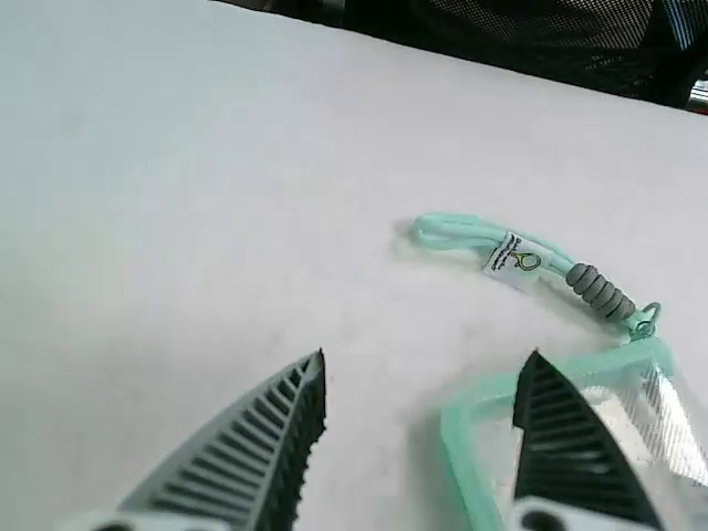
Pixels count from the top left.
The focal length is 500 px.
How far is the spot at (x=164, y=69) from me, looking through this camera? 341 millimeters
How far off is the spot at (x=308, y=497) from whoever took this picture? 204 millimeters
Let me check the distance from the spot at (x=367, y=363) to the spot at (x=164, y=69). 249 millimeters
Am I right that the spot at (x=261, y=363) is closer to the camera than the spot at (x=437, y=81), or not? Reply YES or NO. YES
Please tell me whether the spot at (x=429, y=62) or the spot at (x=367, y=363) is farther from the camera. the spot at (x=429, y=62)
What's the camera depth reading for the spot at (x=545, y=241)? 275 millimeters
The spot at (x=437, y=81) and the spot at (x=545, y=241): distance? 145 millimeters
